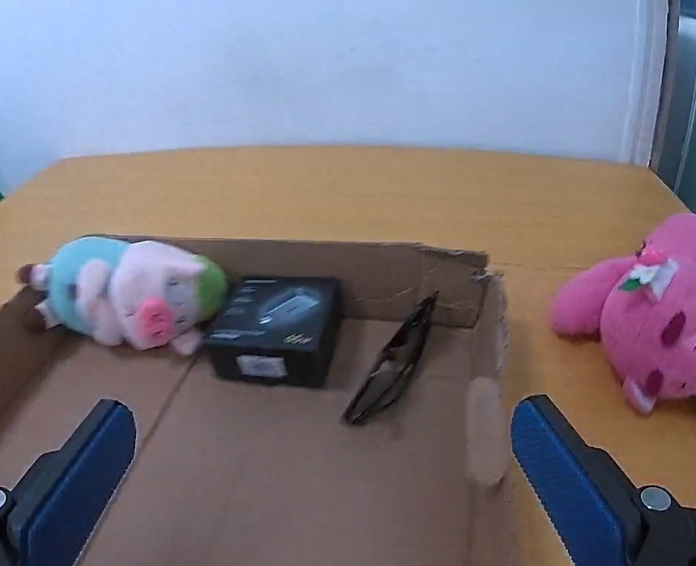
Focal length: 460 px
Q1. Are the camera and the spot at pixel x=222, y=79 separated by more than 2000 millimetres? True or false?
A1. false

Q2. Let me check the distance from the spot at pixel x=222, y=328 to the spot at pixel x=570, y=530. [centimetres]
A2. 34.6 centimetres

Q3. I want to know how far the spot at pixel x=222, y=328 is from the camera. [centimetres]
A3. 38.6 centimetres

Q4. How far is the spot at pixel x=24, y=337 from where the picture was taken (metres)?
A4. 0.380 metres

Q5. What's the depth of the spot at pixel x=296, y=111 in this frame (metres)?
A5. 0.847 metres

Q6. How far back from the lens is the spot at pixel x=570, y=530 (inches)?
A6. 3.0 inches

